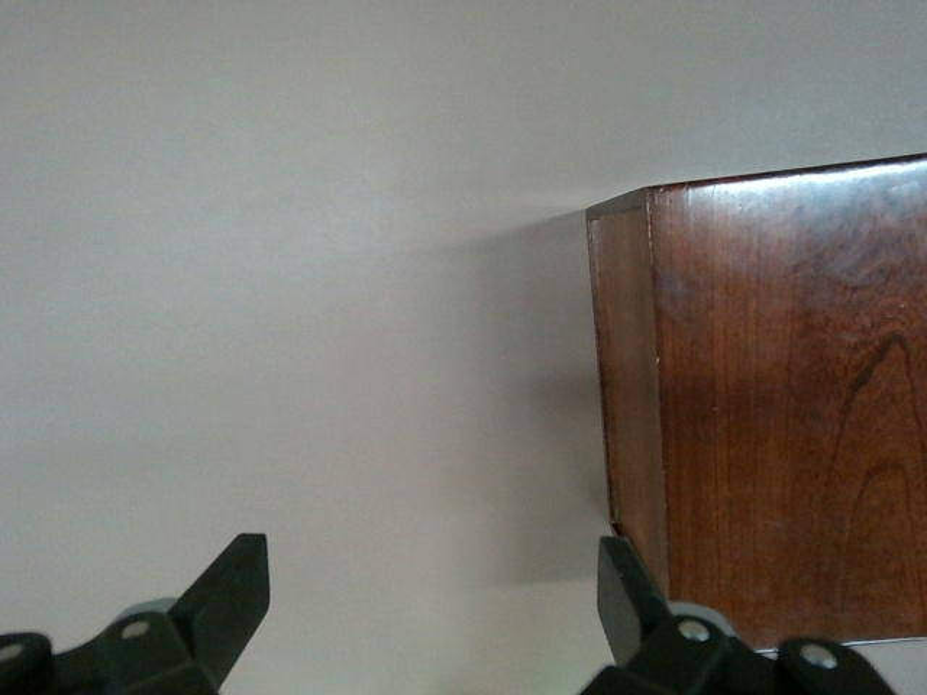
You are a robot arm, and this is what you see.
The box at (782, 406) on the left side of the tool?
No.
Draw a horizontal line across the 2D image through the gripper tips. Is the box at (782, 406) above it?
Yes.
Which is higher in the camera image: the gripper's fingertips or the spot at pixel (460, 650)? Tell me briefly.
In the camera image, the gripper's fingertips appear higher than the spot at pixel (460, 650).
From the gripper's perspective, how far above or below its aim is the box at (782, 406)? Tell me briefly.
Should be 0.8 centimetres up.
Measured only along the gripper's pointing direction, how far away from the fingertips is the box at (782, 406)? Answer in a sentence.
It's 21.6 centimetres.
